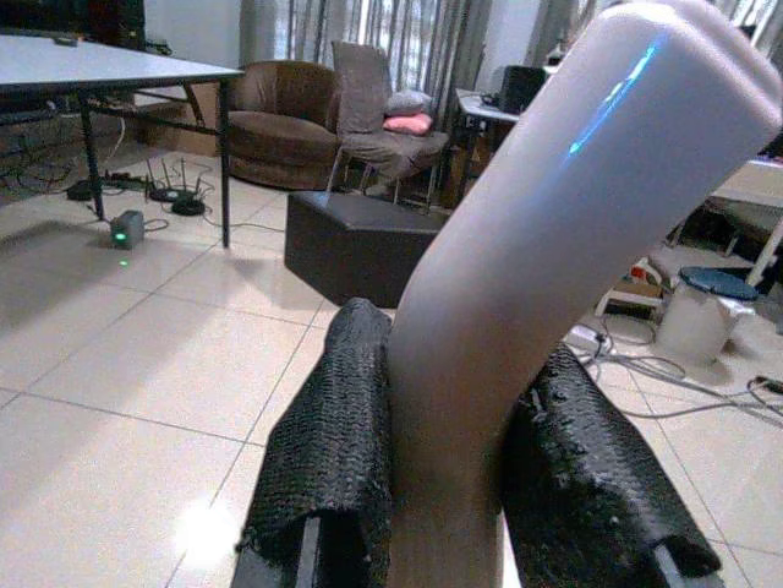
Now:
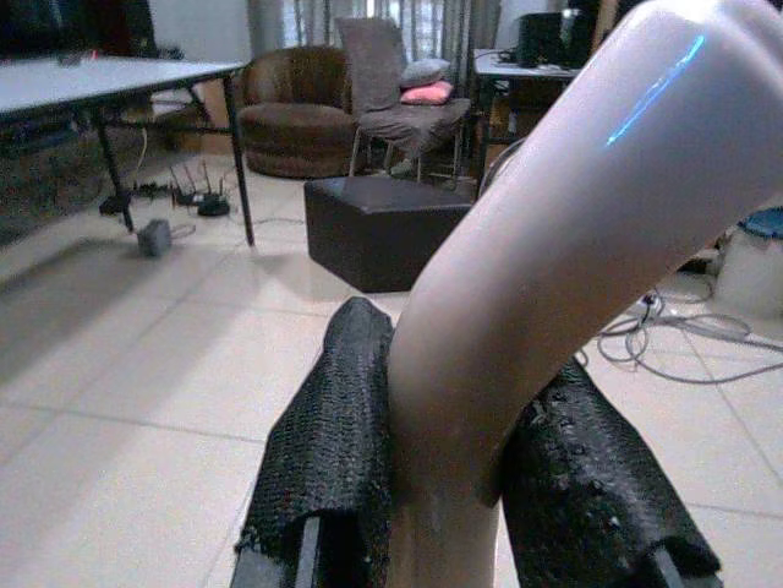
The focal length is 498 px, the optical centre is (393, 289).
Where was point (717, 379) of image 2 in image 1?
[656, 414]
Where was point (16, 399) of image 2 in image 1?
out of view
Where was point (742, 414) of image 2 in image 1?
[676, 448]
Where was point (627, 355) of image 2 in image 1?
hidden
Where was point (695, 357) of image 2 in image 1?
[638, 393]
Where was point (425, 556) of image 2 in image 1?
on the gripper
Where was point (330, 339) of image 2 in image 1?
on the gripper
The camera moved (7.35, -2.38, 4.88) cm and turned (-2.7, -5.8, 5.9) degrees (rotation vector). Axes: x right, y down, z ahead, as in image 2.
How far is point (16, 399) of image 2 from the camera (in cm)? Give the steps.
Same point in image 1: out of view, so can't triangulate
Depth ≈ 109.6 cm
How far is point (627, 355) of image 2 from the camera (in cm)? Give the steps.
Same point in image 1: hidden, so can't triangulate
Depth ≈ 125.6 cm
